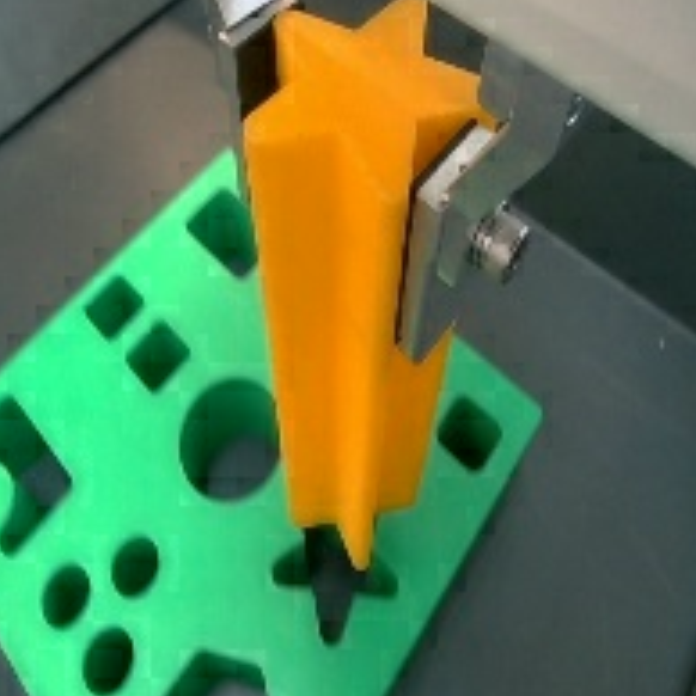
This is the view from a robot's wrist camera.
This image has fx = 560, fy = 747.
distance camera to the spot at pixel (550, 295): 37.6 cm
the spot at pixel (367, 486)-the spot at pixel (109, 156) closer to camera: The spot at pixel (367, 486)
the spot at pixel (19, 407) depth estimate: 28.5 cm
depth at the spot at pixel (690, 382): 35.0 cm
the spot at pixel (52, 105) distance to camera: 44.9 cm
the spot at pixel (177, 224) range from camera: 32.9 cm
